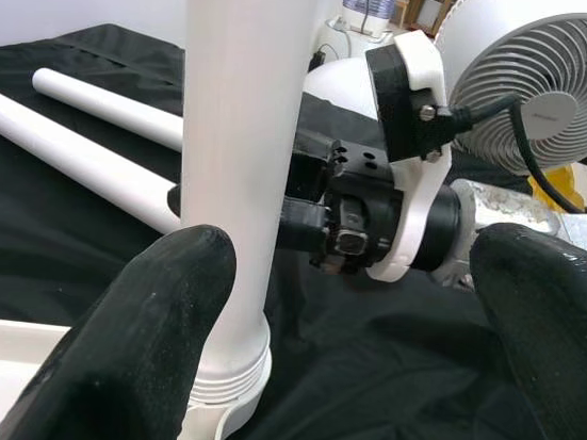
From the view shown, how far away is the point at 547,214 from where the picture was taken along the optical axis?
0.21 meters

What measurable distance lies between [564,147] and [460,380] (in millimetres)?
347

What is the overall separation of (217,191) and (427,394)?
8.00 inches

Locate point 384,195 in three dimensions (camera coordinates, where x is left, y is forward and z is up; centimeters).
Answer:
(-4.3, 20.6, 1.1)

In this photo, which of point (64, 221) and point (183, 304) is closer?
point (183, 304)

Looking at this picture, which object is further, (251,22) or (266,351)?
(266,351)

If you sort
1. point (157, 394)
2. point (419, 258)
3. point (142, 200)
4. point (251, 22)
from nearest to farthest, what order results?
point (157, 394) → point (251, 22) → point (419, 258) → point (142, 200)

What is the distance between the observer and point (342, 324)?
30.9 cm

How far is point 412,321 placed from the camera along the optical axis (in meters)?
0.32

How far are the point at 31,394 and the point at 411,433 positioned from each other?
251 millimetres

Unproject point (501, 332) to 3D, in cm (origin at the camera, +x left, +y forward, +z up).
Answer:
(-4.3, 9.0, -2.4)

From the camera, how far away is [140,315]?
0.208ft

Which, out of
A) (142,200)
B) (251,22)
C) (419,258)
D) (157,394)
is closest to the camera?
(157,394)

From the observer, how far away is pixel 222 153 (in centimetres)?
16.0

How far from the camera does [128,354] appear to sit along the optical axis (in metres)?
0.06

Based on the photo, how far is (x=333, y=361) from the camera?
11.34 inches

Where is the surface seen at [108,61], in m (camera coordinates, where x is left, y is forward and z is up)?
(0.245, 0.587, 0.210)

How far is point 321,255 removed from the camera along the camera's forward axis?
215 millimetres

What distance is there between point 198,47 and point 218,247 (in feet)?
0.28

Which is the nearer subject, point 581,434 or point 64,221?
point 581,434

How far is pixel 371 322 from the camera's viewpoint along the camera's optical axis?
313 millimetres

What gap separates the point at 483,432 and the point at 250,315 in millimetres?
176

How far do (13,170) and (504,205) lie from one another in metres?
0.39
